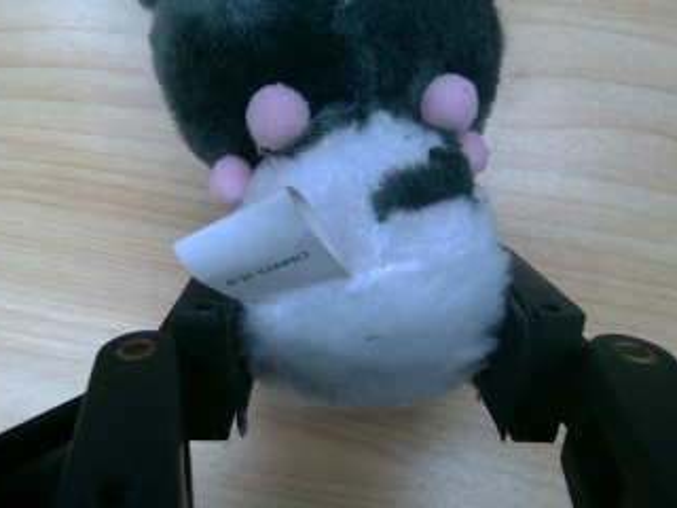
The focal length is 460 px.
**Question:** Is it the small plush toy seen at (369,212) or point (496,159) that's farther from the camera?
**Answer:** point (496,159)

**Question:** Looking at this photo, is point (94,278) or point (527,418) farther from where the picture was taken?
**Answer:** point (94,278)

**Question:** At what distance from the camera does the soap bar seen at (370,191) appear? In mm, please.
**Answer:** Not in view

